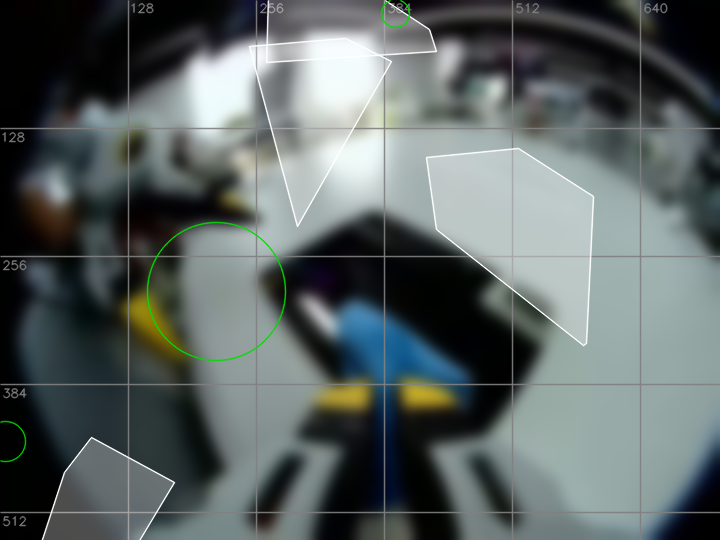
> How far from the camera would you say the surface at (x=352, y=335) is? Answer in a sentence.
Relative to the camera, the surface at (x=352, y=335) sits at a depth of 13 centimetres.
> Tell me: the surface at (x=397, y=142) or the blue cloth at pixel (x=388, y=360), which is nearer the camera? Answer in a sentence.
Between the surface at (x=397, y=142) and the blue cloth at pixel (x=388, y=360), the lens is nearest to the blue cloth at pixel (x=388, y=360).
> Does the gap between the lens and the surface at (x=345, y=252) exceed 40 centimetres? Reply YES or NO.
NO
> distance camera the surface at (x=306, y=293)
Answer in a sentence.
The range from the camera to the surface at (x=306, y=293) is 20 centimetres.
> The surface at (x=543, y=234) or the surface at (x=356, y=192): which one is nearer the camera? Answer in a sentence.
The surface at (x=543, y=234) and the surface at (x=356, y=192) differ in depth, and the closer of them is the surface at (x=543, y=234).
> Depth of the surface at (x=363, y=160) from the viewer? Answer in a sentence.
The z-distance from the camera to the surface at (x=363, y=160) is 47 centimetres.
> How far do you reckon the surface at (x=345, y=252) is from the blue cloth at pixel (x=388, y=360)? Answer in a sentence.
The segment joining the surface at (x=345, y=252) and the blue cloth at pixel (x=388, y=360) has a length of 14 centimetres.
